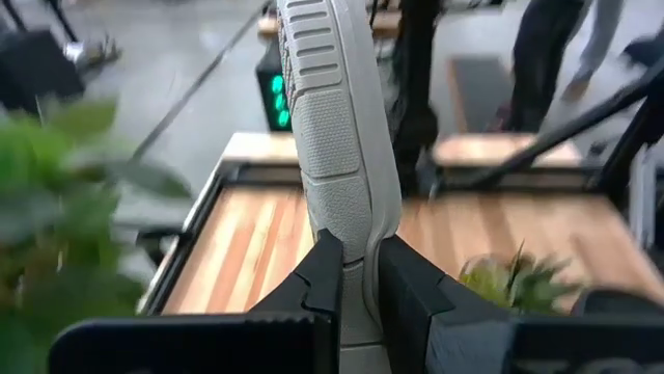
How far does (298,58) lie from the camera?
0.104 meters

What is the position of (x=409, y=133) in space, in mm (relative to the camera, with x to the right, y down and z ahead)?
(126, -95, 566)

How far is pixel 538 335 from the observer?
0.036 meters

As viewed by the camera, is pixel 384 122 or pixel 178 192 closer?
pixel 384 122

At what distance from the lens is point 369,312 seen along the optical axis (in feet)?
0.309

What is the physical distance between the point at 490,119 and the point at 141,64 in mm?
3712

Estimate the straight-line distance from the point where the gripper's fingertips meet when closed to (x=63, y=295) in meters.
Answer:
0.101

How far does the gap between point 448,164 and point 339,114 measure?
59.9cm

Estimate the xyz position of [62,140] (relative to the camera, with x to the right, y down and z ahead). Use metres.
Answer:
(-0.103, -0.019, 0.126)

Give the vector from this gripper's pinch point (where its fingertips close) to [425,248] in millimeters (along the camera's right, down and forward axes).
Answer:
(141, 78, 445)

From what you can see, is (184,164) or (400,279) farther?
(184,164)

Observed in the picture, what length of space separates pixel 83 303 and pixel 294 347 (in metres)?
0.114

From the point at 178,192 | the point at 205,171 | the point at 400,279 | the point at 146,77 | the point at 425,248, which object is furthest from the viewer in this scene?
the point at 146,77

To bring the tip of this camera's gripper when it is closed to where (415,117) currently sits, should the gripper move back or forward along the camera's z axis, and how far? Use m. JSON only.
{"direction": "forward", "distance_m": 0.437}

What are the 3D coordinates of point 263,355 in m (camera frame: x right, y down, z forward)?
(-0.008, 0.018, 0.035)

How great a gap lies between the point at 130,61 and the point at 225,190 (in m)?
4.136

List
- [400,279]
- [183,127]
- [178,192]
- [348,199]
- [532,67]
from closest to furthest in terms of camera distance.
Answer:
[400,279], [348,199], [178,192], [532,67], [183,127]

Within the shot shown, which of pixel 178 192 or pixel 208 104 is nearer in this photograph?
pixel 178 192

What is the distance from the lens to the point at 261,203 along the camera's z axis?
669 mm

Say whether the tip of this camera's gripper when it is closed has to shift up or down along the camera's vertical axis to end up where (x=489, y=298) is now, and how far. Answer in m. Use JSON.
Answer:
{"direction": "down", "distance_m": 0.112}

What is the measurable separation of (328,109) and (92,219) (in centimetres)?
10.3

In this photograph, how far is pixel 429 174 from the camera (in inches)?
25.33

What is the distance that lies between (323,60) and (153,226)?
22.53 inches

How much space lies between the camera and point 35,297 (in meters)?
0.106

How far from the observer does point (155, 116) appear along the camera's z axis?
286.7cm

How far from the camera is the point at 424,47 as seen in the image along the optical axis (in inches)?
19.10

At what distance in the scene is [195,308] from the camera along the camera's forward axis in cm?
51.0
